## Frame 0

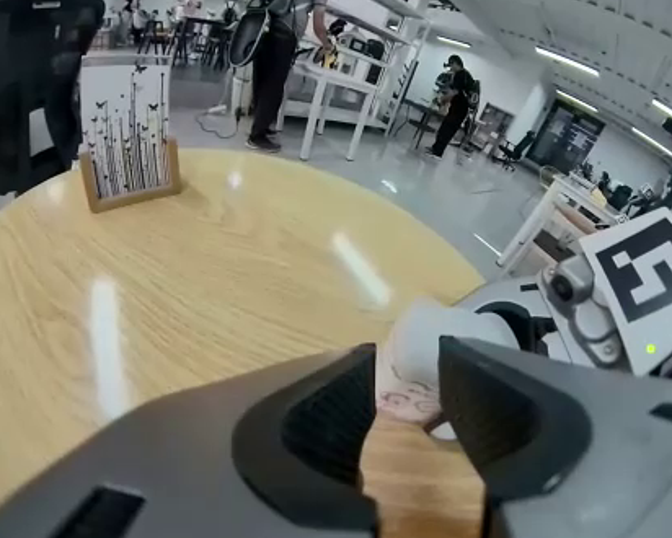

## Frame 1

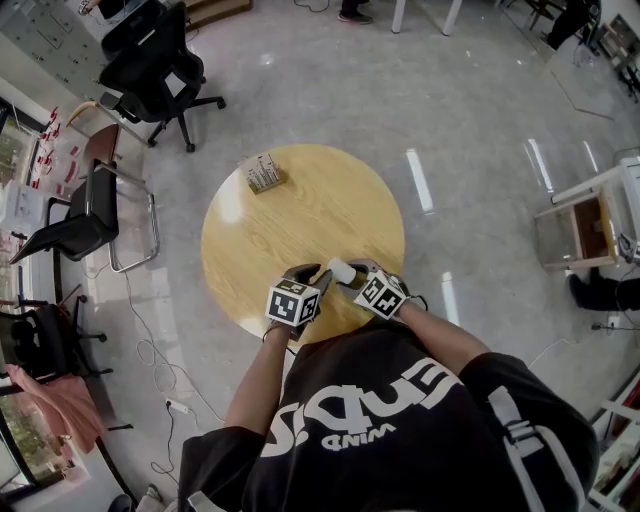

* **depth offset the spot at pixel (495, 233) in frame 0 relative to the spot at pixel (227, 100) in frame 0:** -0.47 metres
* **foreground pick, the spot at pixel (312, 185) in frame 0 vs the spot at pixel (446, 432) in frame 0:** The spot at pixel (446, 432) in frame 0
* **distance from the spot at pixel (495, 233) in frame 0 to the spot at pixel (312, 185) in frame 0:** 2.30 metres
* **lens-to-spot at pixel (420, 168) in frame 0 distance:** 2.73 metres
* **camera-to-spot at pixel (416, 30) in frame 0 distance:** 2.42 metres
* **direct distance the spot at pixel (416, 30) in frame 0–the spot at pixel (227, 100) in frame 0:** 2.84 metres
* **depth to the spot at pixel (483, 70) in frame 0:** 3.51 metres
